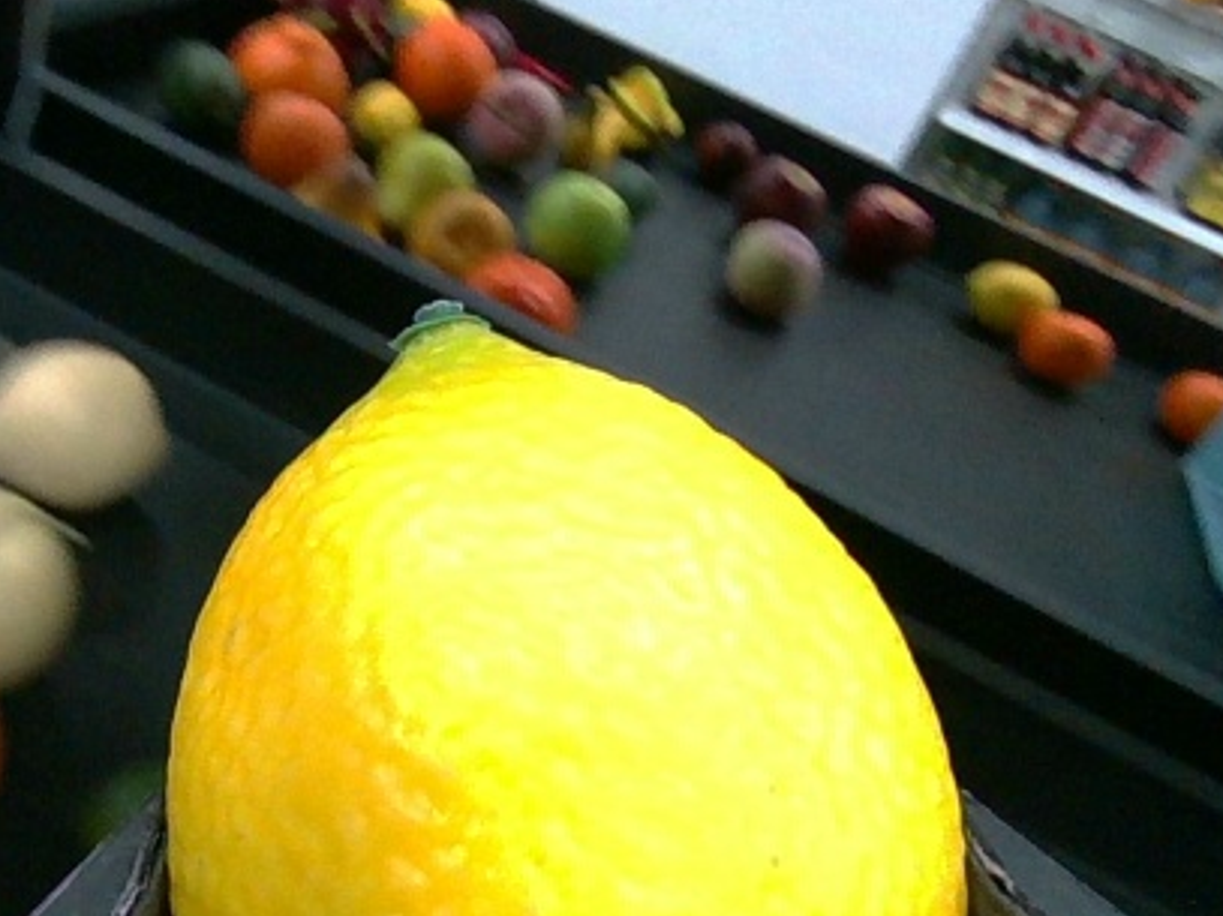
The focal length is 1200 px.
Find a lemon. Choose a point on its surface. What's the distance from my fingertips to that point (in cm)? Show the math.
Where the fingertips would meet: at (545, 839), depth ~ 10.0 cm
Lemon: at (572, 827), depth ~ 7.0 cm
Forward = object depth - fingertip depth = 7.0 - 10.0 = -3.0 cm
Right of the fingertips ~ -0.1 cm
Down from the fingertips ~ -0.8 cm
Distance = sqrt(forward**2 + right**2 + down**2) = sqrt((-3.0)**2 + (-0.1)**2 + (-0.8)**2) = 3.1 cm
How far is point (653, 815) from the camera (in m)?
0.071
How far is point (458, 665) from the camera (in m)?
0.073
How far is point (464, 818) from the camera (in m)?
0.070
